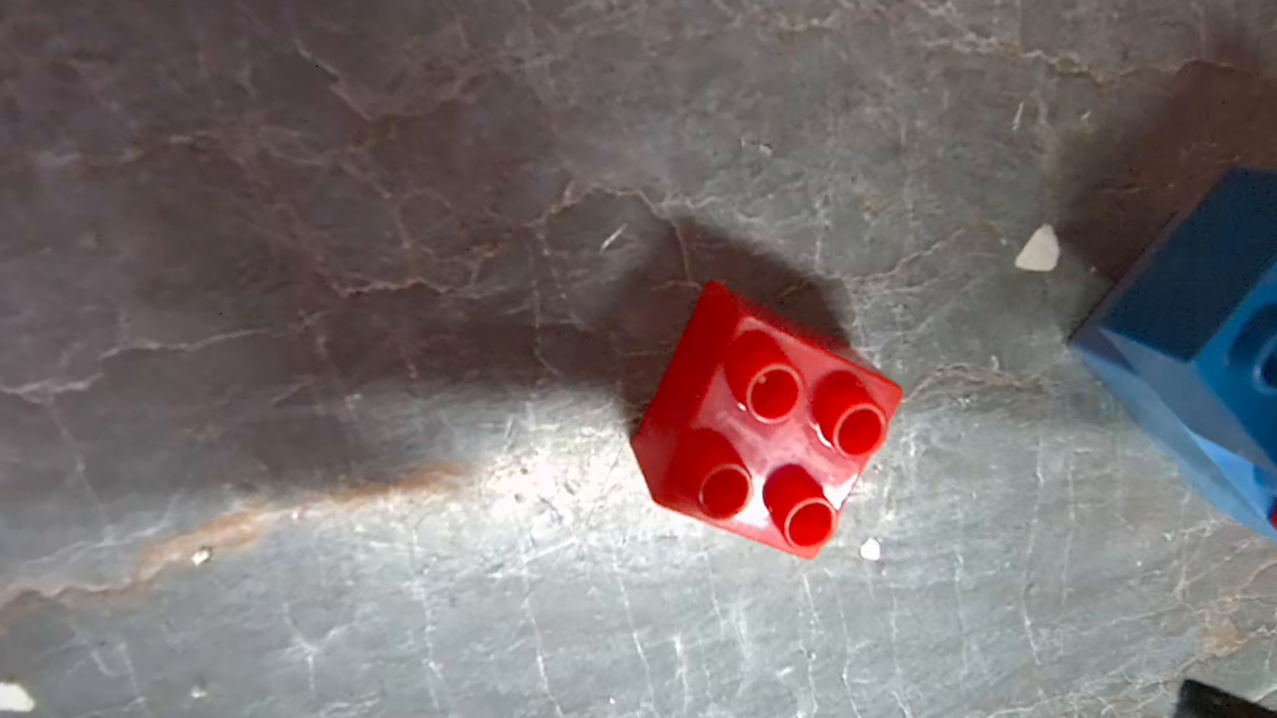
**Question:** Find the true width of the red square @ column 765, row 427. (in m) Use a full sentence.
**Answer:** The real width of the red square @ column 765, row 427 is roughly 0.035 m.

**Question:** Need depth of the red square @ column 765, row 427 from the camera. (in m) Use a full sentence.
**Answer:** Seen from the camera, the red square @ column 765, row 427 lies at a depth of 0.118 m.

